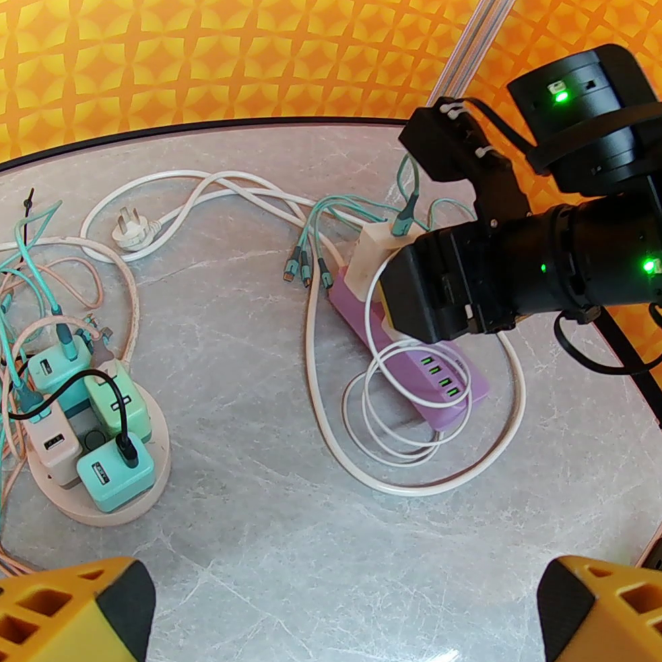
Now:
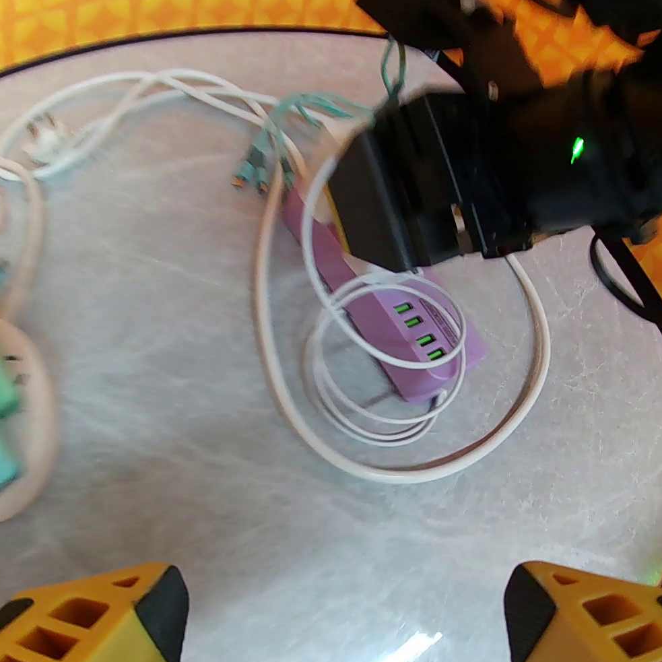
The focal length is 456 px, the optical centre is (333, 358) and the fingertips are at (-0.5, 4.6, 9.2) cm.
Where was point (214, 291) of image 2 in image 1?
[276, 360]
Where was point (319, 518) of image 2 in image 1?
[356, 518]
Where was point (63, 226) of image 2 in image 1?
[154, 305]
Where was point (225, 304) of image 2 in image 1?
[285, 370]
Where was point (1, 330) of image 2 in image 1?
[134, 384]
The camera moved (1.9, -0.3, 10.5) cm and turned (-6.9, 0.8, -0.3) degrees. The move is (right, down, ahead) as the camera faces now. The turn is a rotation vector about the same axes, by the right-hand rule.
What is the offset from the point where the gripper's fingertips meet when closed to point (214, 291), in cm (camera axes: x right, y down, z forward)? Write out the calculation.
Match in image 1: (276, 360)
Lens distortion: too large to triangulate
Depth by eye ~ 25.4 cm
Right of the camera ~ -6.9 cm
Down from the camera ~ -3.9 cm
Offset = (right, down, depth) - fingertips = (-6.9, -3.9, 25.4) - (-0.5, 4.6, 9.2) = (-6.4, -8.5, 16.2) cm
Between the fingers? no
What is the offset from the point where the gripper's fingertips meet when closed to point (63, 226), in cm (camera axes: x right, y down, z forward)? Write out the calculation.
Match in image 1: (154, 305)
Lens distortion: too large to triangulate
Depth by eye ~ 23.9 cm
Right of the camera ~ -17.2 cm
Down from the camera ~ -8.4 cm
Offset = (right, down, depth) - fingertips = (-17.2, -8.4, 23.9) - (-0.5, 4.6, 9.2) = (-16.7, -13.0, 14.7) cm
Between the fingers? no
